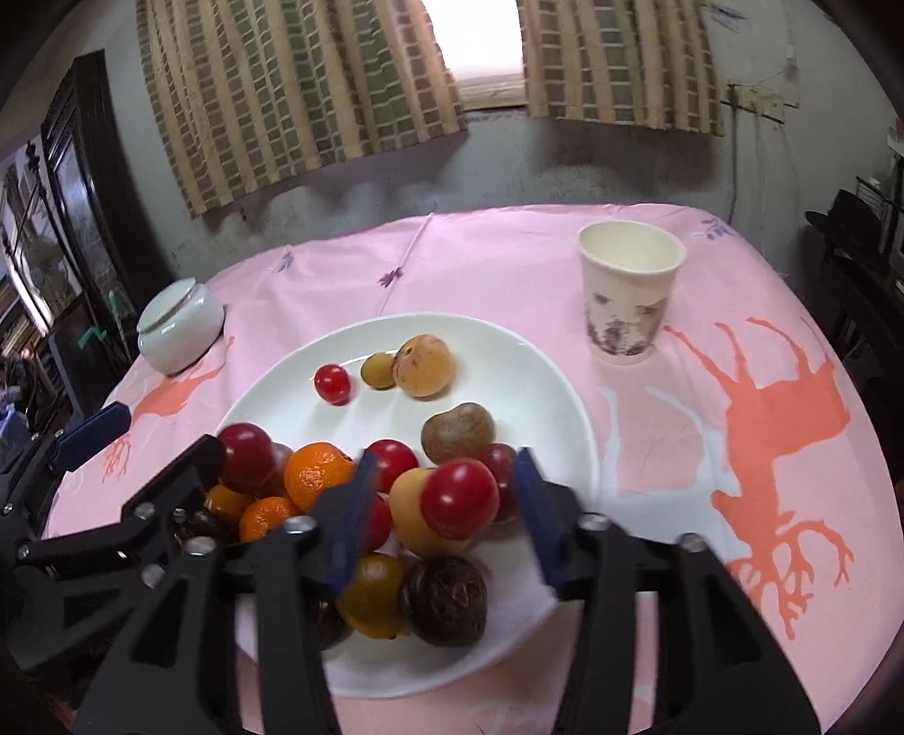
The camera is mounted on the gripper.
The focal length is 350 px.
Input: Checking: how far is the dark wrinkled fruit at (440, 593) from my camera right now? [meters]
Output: 0.114
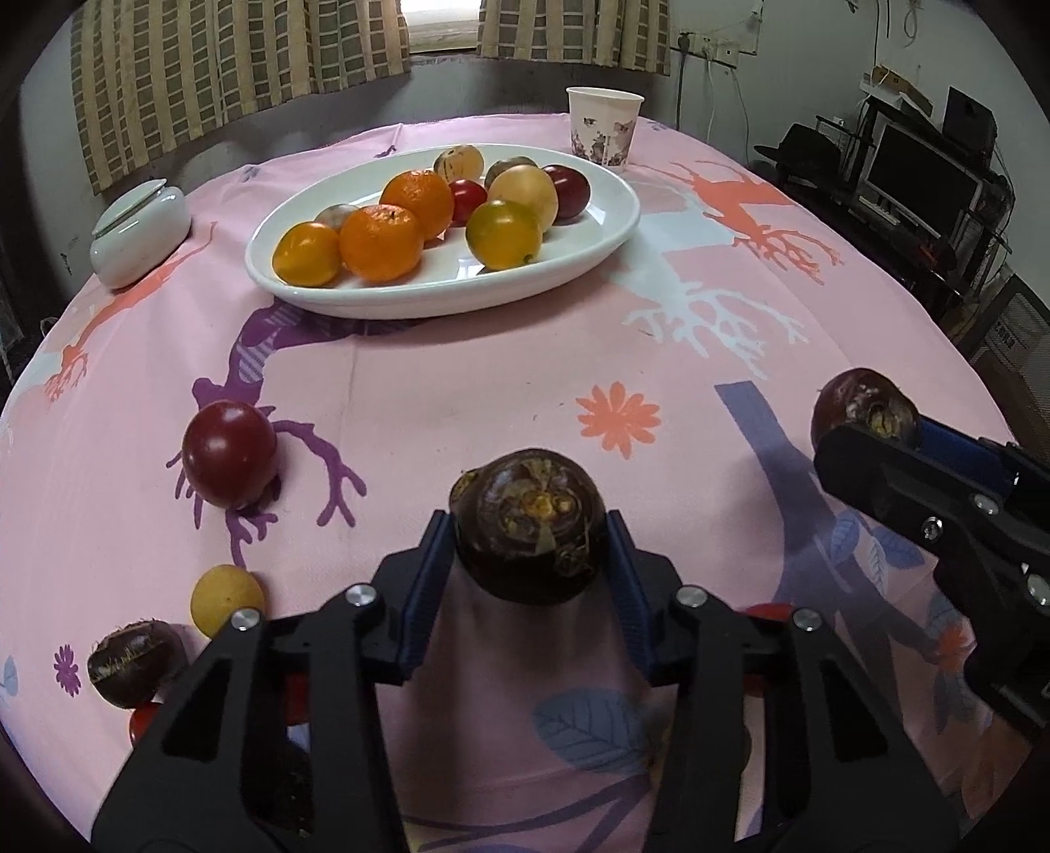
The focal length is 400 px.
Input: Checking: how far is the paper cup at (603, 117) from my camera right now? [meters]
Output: 0.280
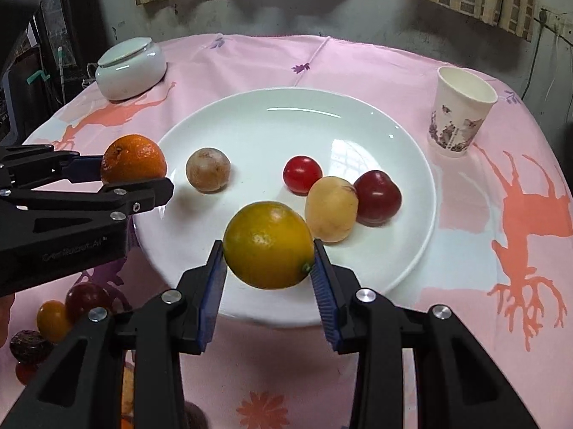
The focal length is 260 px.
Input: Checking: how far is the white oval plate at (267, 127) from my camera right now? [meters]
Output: 0.285
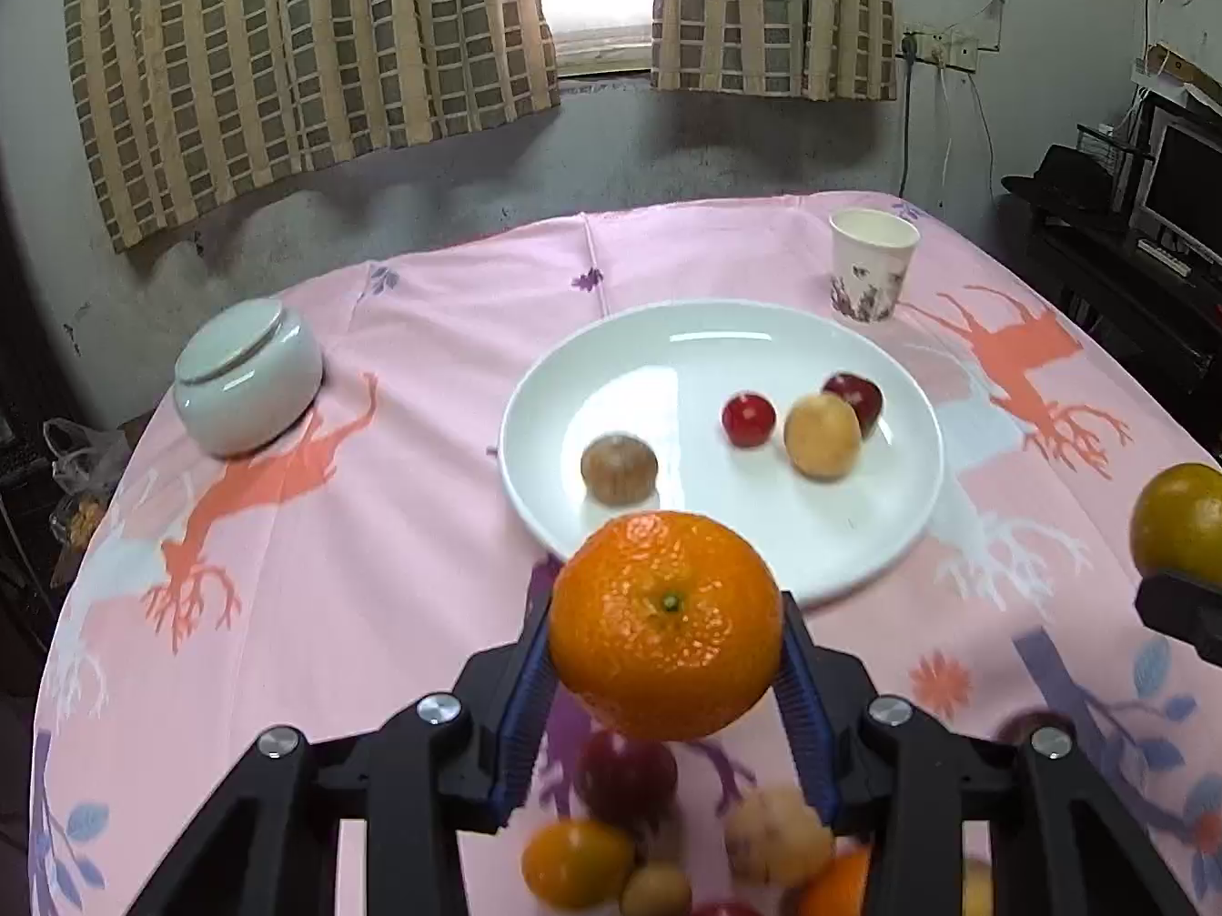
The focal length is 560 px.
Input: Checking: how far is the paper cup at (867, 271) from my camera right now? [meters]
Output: 0.384
